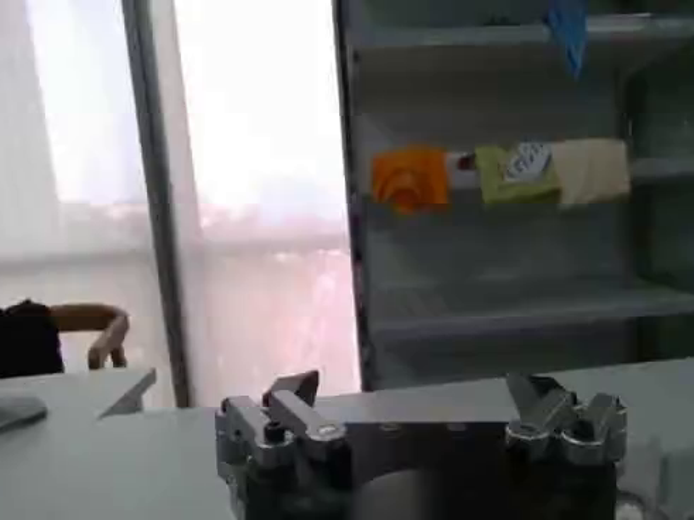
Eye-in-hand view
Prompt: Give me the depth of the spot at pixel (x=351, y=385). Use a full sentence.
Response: The camera sees the spot at pixel (x=351, y=385) at a depth of 5.8 feet.

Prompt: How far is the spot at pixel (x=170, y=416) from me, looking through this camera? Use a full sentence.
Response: The spot at pixel (x=170, y=416) has a depth from the camera of 2.0 feet.

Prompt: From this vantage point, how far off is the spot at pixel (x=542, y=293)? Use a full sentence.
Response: Looking through the camera, the spot at pixel (x=542, y=293) is about 4.3 feet away.

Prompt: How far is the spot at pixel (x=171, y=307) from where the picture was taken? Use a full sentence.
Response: The spot at pixel (x=171, y=307) has a depth from the camera of 5.8 feet.

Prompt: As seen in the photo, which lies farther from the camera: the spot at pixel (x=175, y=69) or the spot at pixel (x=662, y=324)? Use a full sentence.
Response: Between the spot at pixel (x=175, y=69) and the spot at pixel (x=662, y=324), the one lying at greater depth is the spot at pixel (x=175, y=69).

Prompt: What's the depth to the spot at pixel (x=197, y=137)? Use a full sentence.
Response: The photo places the spot at pixel (x=197, y=137) at a depth of 5.6 feet.

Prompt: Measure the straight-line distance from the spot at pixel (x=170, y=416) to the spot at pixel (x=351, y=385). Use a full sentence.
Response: The real-world distance between the spot at pixel (x=170, y=416) and the spot at pixel (x=351, y=385) is approximately 3.9 feet.

